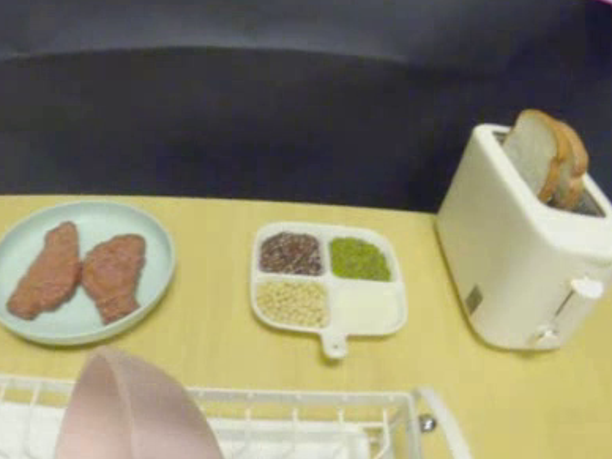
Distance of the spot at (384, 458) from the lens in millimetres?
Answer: ~373 mm
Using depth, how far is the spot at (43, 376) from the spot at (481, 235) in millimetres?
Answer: ~454 mm
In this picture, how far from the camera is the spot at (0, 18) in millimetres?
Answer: ~496 mm
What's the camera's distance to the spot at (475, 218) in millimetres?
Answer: ~530 mm
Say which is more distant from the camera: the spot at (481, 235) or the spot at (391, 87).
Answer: The spot at (391, 87)
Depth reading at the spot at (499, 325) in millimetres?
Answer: ~488 mm
